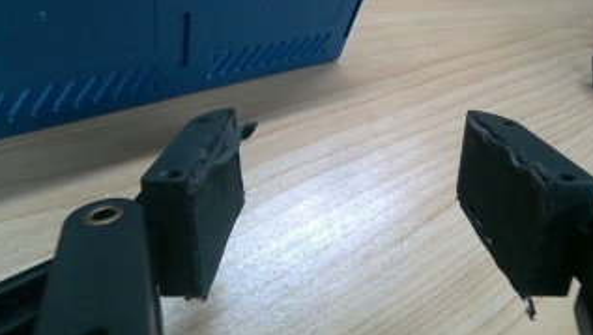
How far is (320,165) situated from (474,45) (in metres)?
0.16

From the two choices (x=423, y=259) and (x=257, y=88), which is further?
(x=257, y=88)

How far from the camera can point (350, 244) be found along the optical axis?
15.2 centimetres

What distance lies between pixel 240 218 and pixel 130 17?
0.250 ft

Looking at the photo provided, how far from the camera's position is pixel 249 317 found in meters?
0.13

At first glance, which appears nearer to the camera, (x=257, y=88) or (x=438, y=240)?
(x=438, y=240)

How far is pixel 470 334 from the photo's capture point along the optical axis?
0.464ft

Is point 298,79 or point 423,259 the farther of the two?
point 298,79

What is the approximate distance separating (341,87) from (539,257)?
0.467 ft

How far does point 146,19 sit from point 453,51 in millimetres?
189

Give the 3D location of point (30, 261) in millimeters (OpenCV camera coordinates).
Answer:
(-77, 27, 125)

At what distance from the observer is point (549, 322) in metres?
0.15

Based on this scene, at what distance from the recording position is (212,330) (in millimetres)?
125

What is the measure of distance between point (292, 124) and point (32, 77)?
0.10 metres

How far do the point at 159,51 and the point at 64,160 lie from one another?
50mm

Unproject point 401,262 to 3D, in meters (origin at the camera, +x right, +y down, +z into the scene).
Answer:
(0.039, 0.036, 0.152)

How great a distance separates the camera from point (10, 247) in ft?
0.41

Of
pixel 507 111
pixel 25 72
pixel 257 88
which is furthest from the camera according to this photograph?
pixel 507 111

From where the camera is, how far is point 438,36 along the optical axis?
0.837 feet

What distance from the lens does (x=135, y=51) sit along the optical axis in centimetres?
14.4

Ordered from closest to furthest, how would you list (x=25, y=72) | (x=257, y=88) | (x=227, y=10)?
(x=25, y=72) < (x=227, y=10) < (x=257, y=88)

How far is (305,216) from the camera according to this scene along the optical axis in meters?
0.15

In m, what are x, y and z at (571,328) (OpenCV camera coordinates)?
(0.106, 0.062, 0.151)
